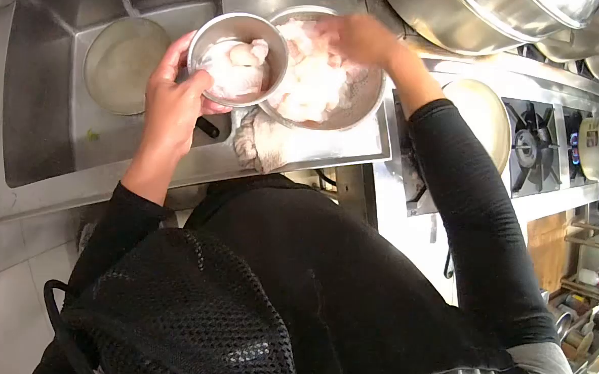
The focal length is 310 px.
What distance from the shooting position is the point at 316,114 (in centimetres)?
50.3

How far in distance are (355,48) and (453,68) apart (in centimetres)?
68.6

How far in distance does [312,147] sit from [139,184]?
318 millimetres

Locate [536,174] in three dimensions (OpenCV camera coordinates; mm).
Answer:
(776, -59, 810)

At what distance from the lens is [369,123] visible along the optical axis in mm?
577

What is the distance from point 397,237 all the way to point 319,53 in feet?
1.45

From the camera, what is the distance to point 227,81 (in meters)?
0.39

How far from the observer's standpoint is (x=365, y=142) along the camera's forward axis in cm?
58.1

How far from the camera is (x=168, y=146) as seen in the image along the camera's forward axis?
307mm

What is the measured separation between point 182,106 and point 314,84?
0.837 feet

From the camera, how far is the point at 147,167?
301 millimetres

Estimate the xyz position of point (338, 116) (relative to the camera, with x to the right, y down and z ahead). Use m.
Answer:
(0.065, -0.118, 0.512)

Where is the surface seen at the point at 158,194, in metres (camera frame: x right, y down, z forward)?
(-0.157, 0.006, 0.326)

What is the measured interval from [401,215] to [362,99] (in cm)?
31.3

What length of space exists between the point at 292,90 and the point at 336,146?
139 mm

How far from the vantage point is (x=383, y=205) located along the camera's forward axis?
2.290 ft

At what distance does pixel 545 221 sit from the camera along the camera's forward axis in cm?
173.6

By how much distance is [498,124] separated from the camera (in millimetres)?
663
